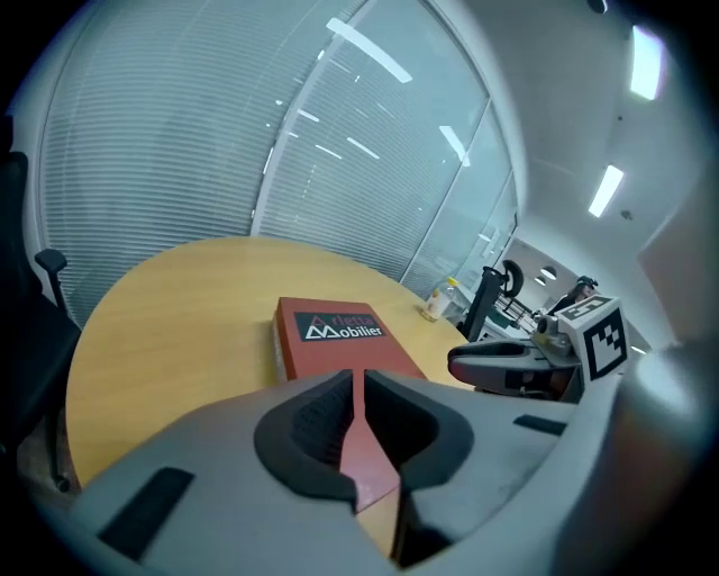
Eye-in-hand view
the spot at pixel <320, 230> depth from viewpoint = 789 mm.
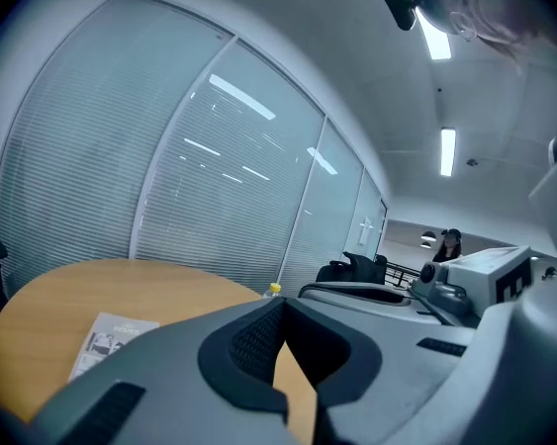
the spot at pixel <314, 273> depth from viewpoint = 1628 mm.
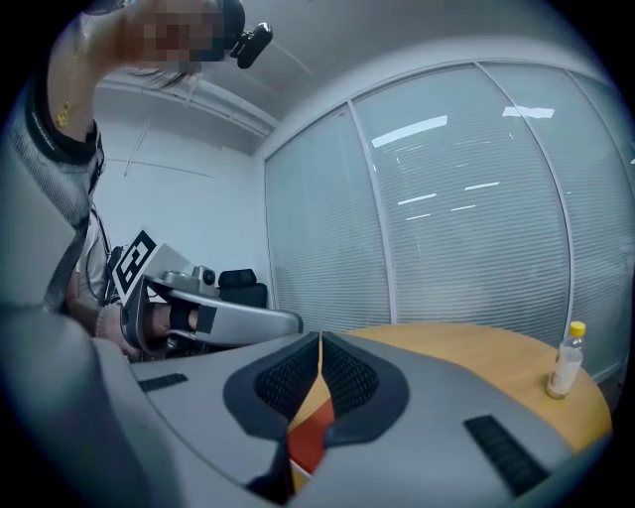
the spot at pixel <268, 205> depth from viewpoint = 1400 mm.
